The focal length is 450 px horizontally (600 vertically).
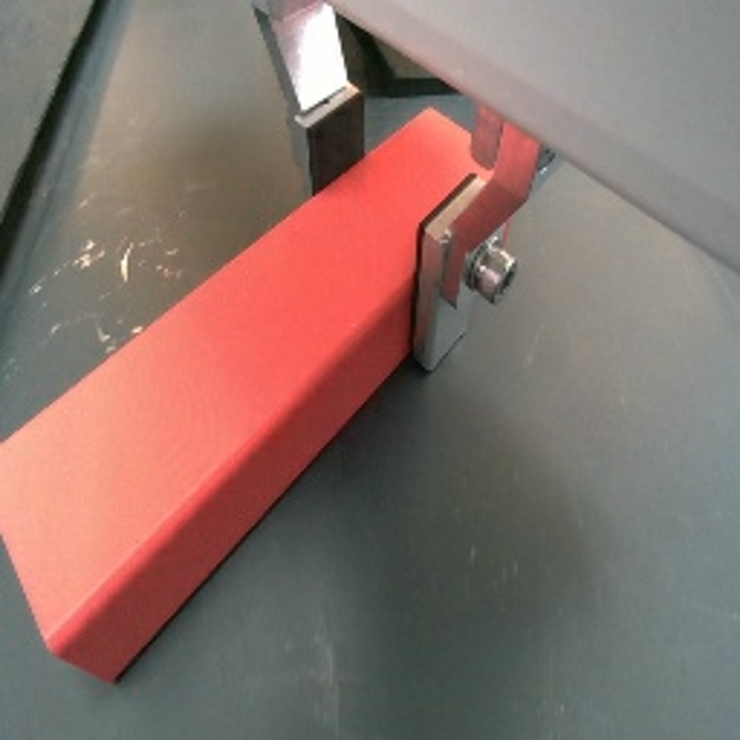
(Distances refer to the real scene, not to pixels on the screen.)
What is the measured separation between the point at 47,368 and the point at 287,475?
3.21 inches

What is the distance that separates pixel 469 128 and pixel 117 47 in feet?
0.591

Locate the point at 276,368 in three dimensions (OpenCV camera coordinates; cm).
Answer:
(-2.3, 0.0, 12.0)

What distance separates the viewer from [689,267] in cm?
16.0

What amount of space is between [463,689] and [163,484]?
0.077 meters

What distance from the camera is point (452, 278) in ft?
0.409

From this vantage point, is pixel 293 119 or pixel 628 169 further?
pixel 293 119

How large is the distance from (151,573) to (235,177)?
12.2 cm

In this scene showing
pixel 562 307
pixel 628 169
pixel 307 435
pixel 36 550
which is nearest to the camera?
pixel 628 169

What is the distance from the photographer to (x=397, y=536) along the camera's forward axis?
115mm

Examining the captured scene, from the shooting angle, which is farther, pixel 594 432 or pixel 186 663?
pixel 594 432

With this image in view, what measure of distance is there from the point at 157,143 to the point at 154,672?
0.521ft

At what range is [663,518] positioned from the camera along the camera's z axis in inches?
4.63

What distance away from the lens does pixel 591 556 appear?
113mm

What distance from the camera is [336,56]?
5.70 inches

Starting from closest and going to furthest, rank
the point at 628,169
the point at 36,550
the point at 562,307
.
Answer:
the point at 628,169 < the point at 36,550 < the point at 562,307

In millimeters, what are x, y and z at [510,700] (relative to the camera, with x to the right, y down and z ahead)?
(33, 55, 98)

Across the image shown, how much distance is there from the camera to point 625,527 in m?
0.117

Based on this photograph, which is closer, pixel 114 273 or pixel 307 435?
pixel 307 435

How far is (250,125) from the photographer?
19.7 cm

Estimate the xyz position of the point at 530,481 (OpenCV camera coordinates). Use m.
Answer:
(0.046, 0.023, 0.122)

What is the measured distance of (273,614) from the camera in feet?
0.349

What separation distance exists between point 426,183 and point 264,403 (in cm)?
8.3
